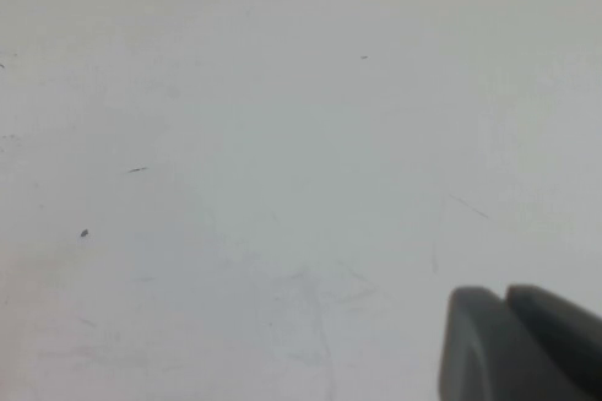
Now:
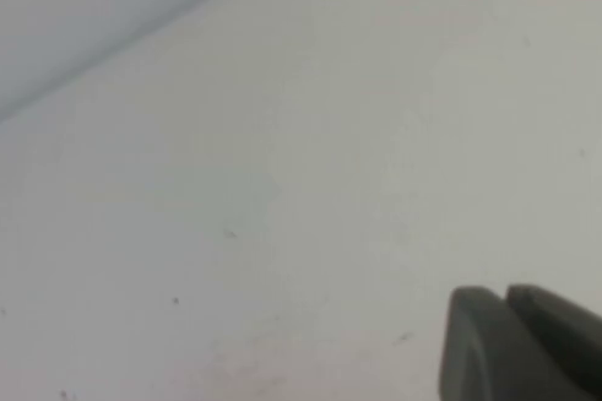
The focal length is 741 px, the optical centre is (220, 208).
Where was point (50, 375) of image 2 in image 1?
out of view
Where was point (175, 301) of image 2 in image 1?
out of view
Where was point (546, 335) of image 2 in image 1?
on the gripper
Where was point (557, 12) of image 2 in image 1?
out of view
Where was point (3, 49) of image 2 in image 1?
out of view
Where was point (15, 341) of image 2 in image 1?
out of view
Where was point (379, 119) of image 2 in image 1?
[191, 5]
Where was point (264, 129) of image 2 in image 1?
out of view
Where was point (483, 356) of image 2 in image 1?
on the gripper
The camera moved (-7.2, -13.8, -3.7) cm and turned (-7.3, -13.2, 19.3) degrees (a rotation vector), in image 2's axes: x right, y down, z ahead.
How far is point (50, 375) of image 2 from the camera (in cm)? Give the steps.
Same point in image 1: out of view, so can't triangulate
Estimated depth ≈ 53.8 cm
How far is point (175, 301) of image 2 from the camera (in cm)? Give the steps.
Same point in image 1: out of view, so can't triangulate
Estimated depth ≈ 51.3 cm
